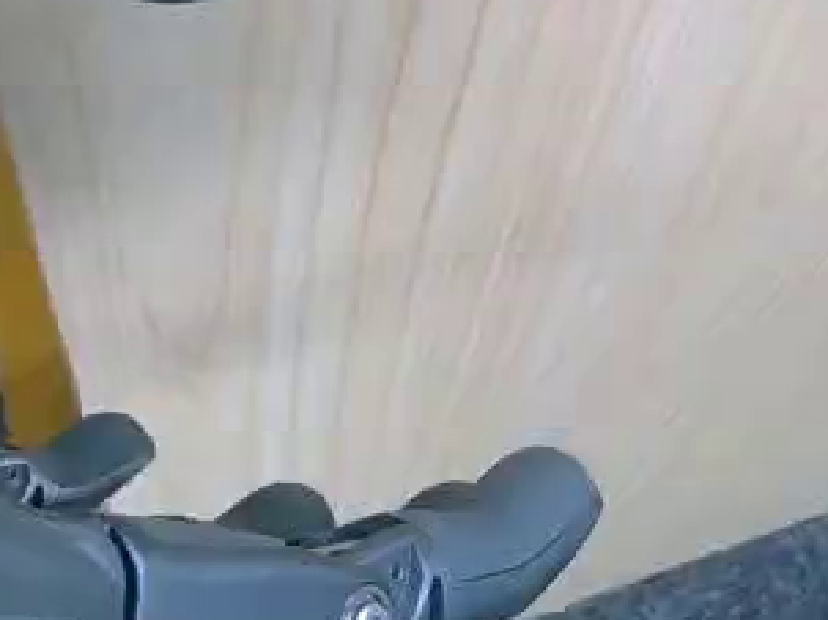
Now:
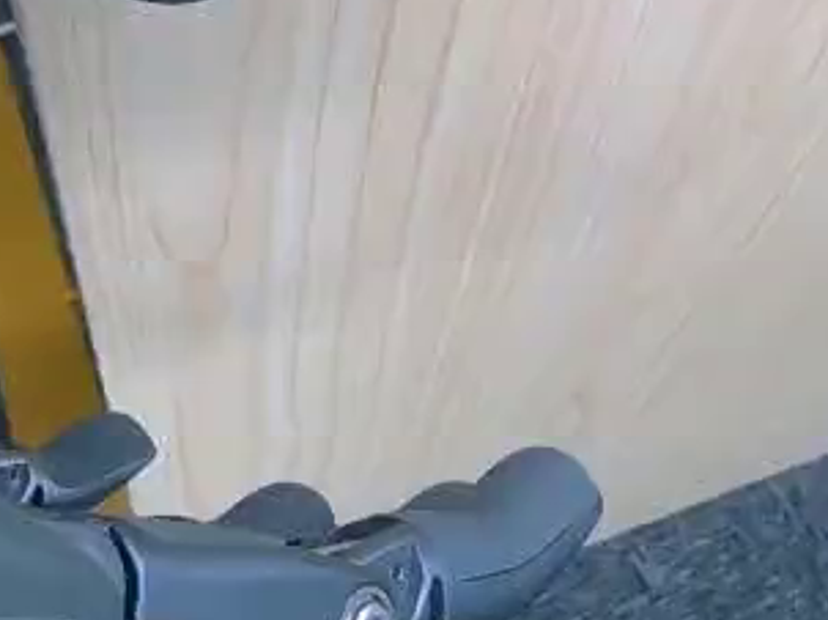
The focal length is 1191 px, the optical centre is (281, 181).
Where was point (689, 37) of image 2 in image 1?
[707, 111]
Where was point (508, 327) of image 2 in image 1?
[516, 391]
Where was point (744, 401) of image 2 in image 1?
[760, 458]
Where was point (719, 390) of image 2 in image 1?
[734, 448]
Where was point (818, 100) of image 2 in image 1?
out of view
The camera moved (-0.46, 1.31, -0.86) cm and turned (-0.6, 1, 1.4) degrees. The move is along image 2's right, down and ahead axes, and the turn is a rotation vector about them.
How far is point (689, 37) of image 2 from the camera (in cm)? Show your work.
Same point in image 1: (707, 111)
Lens distortion: small
Corrected for the turn = (707, 111) rotated by (0.6, -1, -1.4) degrees = (682, 89)
Parallax in y = 89 - 37 = 52 px
Pixels from centre = 89 - 181 = -92 px
Depth = (focal length * move down - pixels from centre * move ahead) / parallax = (1191 * 1.31 - (-92) * (-0.86)) / 52 = (1560.21 - 79.12) / 52 = 1481.09 / 52 = 28.5 cm
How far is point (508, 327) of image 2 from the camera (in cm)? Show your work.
Same point in image 1: (516, 391)
Lens distortion: small
Corrected for the turn = (516, 391) rotated by (0.6, -1, -1.4) degrees = (499, 372)
Parallax in y = 372 - 327 = 45 px
Pixels from centre = 372 - 181 = 191 px
Depth = (focal length * move down - pixels from centre * move ahead) / parallax = (1191 * 1.31 - 191 * (-0.86)) / 45 = (1560.21 - (-164.26)) / 45 = 1724.47 / 45 = 38.3 cm
